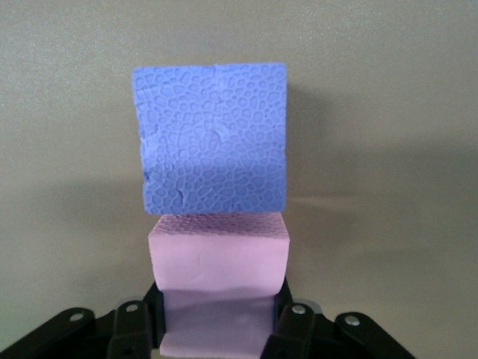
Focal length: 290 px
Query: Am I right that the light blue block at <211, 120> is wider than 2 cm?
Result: Yes.
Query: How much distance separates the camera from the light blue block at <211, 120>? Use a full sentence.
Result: Along the camera's viewing axis, the light blue block at <211, 120> is 10.9 cm out.
